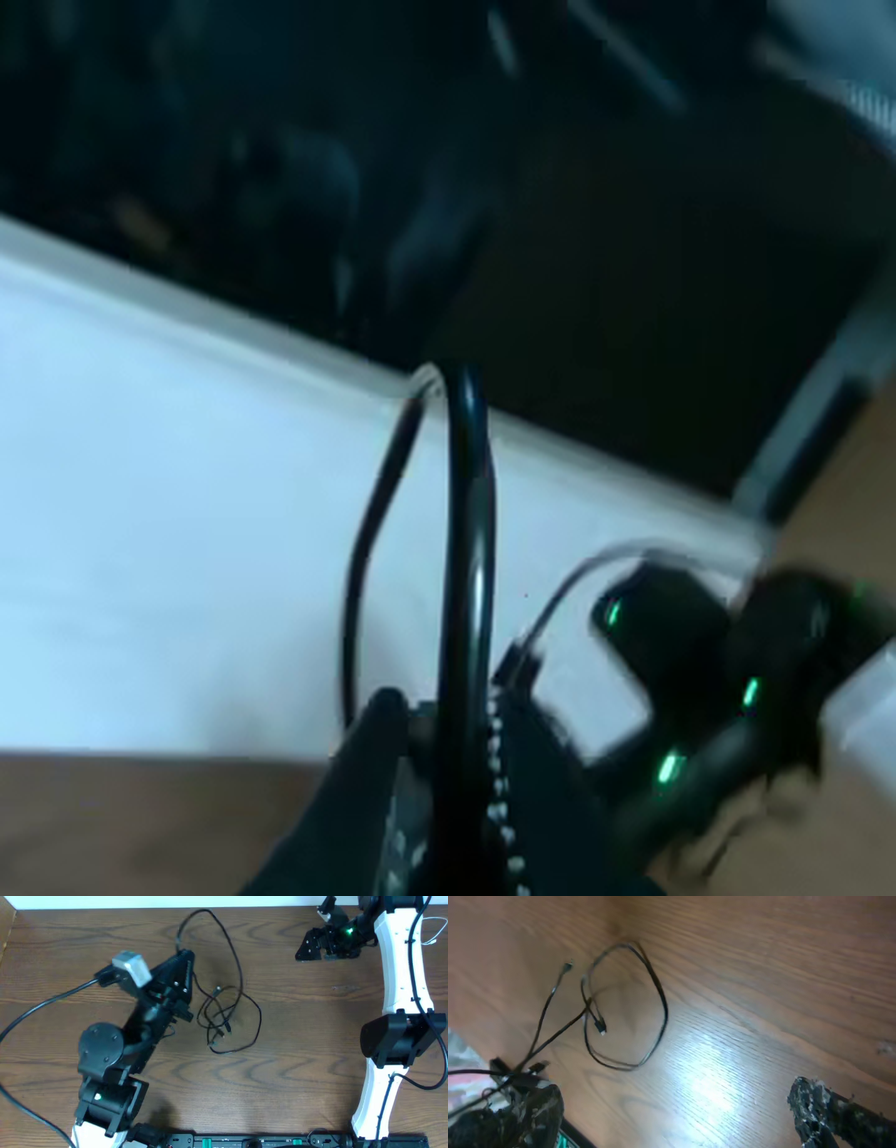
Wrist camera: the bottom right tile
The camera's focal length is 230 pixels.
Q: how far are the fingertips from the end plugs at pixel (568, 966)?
About 39.7 cm
